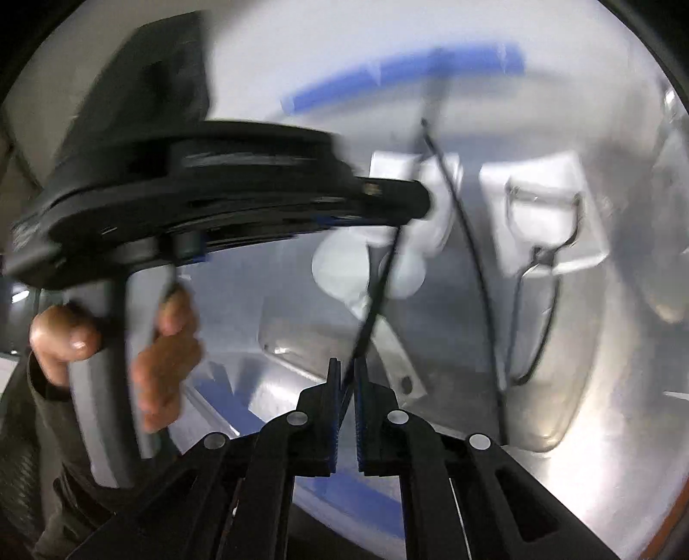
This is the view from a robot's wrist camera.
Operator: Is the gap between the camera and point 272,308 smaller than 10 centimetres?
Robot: No
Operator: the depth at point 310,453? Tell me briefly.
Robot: Close to 6.7 centimetres.
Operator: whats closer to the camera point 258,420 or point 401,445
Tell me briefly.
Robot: Point 401,445, it seems.
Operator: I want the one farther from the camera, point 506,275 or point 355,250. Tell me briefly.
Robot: Point 355,250, I'd say.
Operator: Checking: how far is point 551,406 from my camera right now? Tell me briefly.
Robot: About 12.8 centimetres from the camera.
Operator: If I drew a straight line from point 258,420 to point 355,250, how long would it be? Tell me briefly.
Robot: Roughly 22.6 centimetres.
